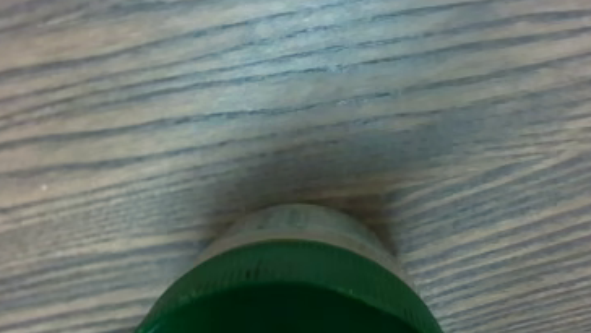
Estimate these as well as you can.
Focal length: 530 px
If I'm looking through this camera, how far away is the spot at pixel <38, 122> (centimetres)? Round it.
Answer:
about 16 cm
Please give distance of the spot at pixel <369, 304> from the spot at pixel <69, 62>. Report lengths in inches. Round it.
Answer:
about 5 in
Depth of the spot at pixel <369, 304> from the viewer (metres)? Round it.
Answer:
about 0.07 m
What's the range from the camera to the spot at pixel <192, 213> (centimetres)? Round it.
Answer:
about 16 cm
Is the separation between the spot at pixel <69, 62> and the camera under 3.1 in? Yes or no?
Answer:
no
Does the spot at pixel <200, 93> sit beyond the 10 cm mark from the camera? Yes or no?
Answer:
yes
